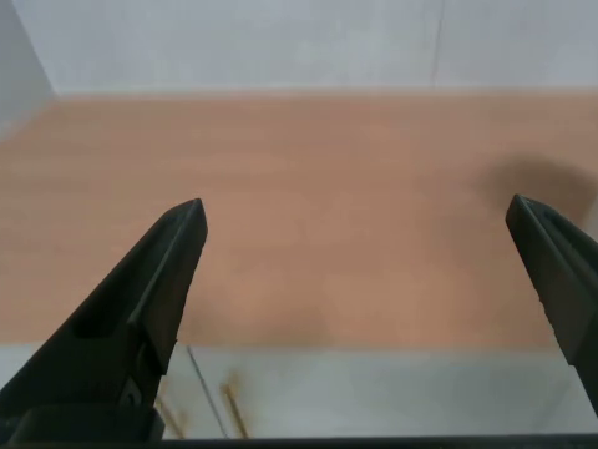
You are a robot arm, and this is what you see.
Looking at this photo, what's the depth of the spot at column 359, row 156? 24.5 inches
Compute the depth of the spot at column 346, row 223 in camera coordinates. 19.2 inches
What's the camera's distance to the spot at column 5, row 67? 30.9 inches
